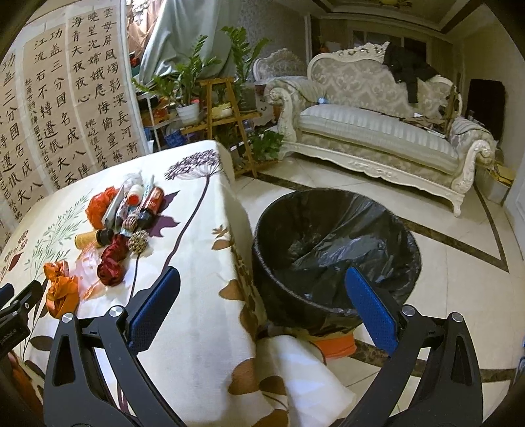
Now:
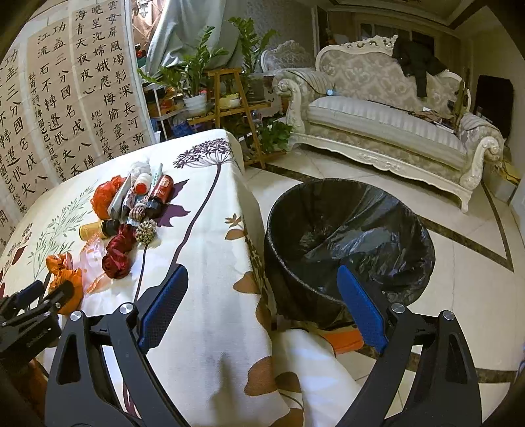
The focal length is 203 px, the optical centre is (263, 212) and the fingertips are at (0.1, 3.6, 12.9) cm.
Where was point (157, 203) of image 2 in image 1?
[149, 214]
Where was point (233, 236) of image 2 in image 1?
[220, 246]
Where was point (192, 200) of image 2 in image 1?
[181, 212]
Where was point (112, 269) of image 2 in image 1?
[106, 277]
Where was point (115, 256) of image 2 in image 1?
[109, 264]
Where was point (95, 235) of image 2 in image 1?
[90, 244]
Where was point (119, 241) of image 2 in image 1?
[113, 250]
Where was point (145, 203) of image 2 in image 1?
[137, 214]
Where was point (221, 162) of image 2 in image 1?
[210, 174]
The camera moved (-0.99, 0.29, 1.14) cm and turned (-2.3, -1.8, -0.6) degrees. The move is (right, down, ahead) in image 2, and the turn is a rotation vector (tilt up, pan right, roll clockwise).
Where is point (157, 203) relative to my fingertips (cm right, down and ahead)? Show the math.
Match in image 1: (149, 214)
Lens distortion: too large to triangulate
Estimated depth ≈ 23.3 cm
Right of the camera ≈ -13.4 cm
Down from the camera ≈ -1.1 cm
Offset = (right, down, depth) − fingertips = (-13.4, -1.1, 23.3) − (0.1, 3.6, 12.9) = (-13.5, -4.7, 10.4) cm
Is that point where the fingertips would close? no
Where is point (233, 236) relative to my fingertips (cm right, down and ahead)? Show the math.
Match in image 1: (220, 246)
Lens distortion: small
Corrected for the turn = (220, 246) rotated by (2.3, 1.8, 0.6) degrees = (227, 237)
Shift in x = 227 − 233 = -6 px, too small to triangulate
Estimated depth ≈ 19.8 cm
Right of the camera = (x − centre x) × depth ÷ focal length = (233 − 263) × 19.8 ÷ 203 = -2.9 cm
Down from the camera = (y − centre y) × depth ÷ focal length = (236 − 212) × 19.8 ÷ 203 = 2.3 cm
Offset = (right, down, depth) − fingertips = (-2.9, 2.3, 19.8) − (0.1, 3.6, 12.9) = (-3.0, -1.3, 6.9) cm
Is that point where the fingertips would close? no
